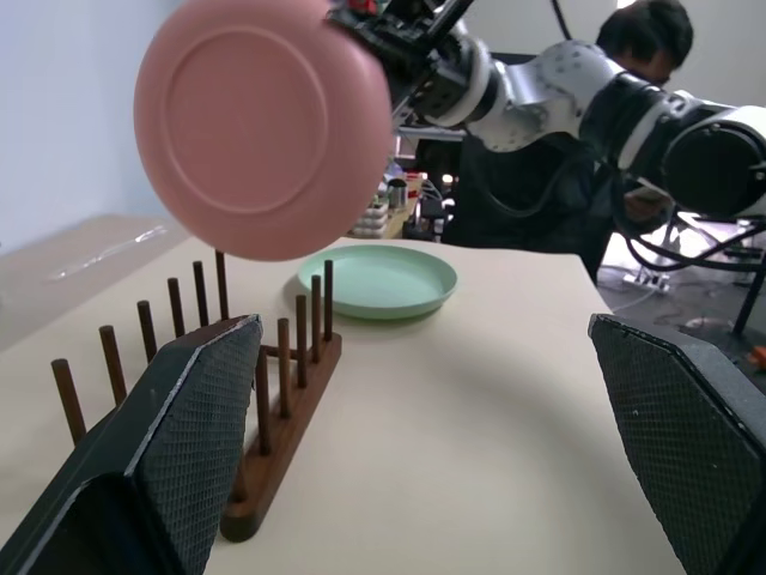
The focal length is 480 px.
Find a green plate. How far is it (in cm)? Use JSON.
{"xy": [381, 282], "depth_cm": 60.5}
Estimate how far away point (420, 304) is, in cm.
50.5
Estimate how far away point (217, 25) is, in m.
0.269
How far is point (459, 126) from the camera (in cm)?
38.6
